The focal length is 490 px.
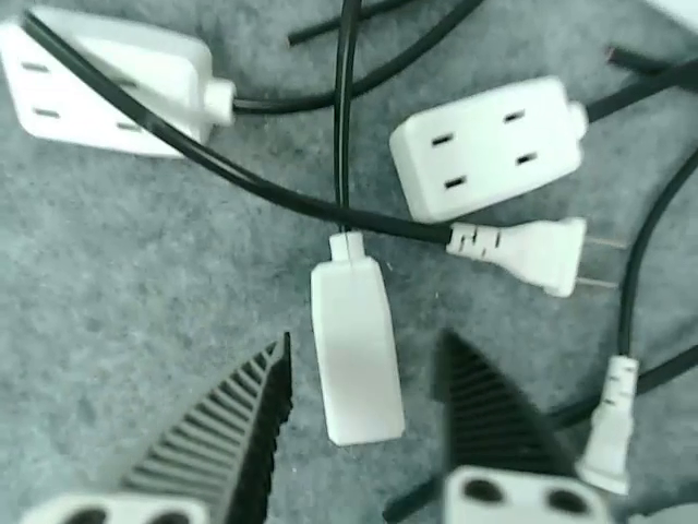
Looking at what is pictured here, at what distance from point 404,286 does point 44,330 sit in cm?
11.4

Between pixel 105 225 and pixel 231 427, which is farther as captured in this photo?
pixel 105 225

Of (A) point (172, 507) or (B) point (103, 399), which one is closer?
(A) point (172, 507)

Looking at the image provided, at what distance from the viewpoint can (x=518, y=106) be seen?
0.136 meters

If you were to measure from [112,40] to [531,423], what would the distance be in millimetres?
131

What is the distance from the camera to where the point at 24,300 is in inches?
6.05

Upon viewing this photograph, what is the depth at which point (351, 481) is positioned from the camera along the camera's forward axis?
16.0cm

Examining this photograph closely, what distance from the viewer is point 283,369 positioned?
0.369 feet

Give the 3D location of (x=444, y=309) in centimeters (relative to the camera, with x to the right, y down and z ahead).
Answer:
(3.1, 1.5, 15.9)

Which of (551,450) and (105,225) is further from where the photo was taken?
(105,225)

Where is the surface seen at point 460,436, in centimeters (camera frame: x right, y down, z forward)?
(2.0, 3.1, 8.9)

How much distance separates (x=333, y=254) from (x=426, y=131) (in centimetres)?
4.3

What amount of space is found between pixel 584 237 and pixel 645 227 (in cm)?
1.9

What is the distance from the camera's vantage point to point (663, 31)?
15.6 centimetres

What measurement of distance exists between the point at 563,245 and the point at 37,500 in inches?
7.17

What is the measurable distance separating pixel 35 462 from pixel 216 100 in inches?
4.98

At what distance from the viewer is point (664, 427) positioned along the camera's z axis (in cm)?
16.3

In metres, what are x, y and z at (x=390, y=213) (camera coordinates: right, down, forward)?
(0.014, -0.016, 0.156)

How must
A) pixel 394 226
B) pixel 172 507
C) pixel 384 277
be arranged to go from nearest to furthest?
pixel 172 507 → pixel 394 226 → pixel 384 277

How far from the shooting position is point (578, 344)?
0.161 m

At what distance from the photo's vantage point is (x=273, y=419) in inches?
4.06

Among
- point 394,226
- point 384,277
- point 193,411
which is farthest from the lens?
point 384,277

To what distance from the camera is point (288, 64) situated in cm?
15.3
